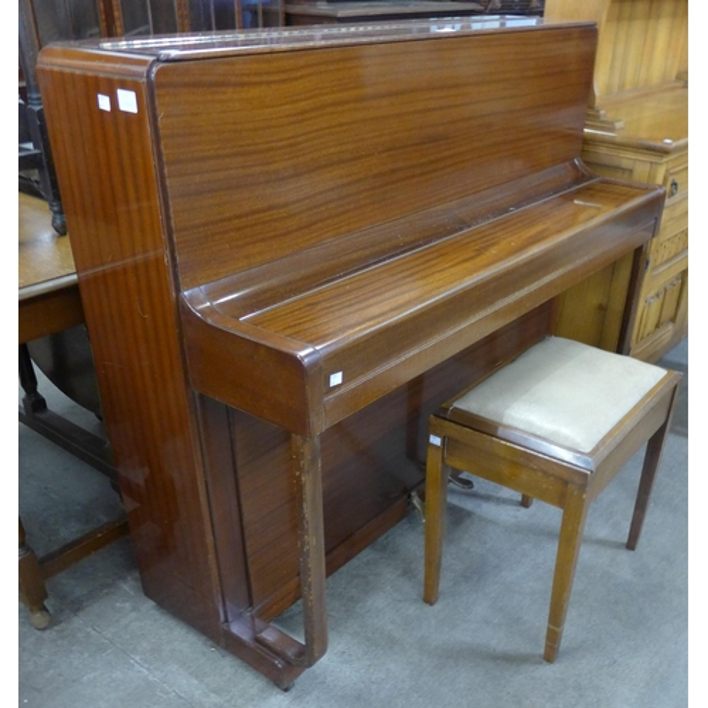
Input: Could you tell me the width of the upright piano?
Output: Edge to edge, the upright piano spans 1.41 meters.
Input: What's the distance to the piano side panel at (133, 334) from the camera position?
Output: The estimated depth of the piano side panel at (133, 334) from the camera is 2.51 meters.
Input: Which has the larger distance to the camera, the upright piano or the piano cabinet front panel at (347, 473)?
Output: Seen from the camera, of the upright piano and the piano cabinet front panel at (347, 473) the further one is the piano cabinet front panel.
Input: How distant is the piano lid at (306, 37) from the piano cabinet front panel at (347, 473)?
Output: From the piano cabinet front panel at (347, 473) to the piano lid at (306, 37) it is 1.13 meters.
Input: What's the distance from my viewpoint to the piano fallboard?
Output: The depth at the piano fallboard is 2.48 meters.
